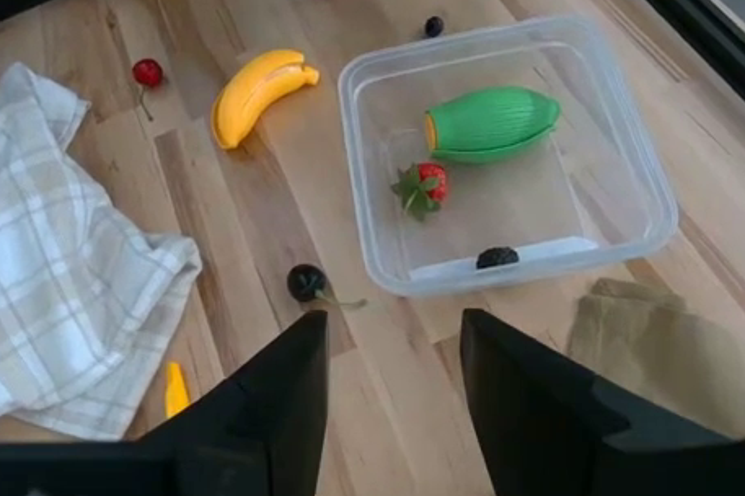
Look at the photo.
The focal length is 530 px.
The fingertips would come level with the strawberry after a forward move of 239 millimetres.
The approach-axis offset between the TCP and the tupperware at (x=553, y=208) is 248 millimetres.
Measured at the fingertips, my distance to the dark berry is 238 millimetres.
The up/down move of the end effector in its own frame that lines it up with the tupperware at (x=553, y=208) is 50 millimetres down.
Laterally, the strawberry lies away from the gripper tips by 36 millimetres right.
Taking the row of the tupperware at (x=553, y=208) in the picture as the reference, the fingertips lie below it.
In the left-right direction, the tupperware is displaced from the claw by 127 millimetres right.
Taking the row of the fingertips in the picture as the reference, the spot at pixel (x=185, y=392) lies below it.
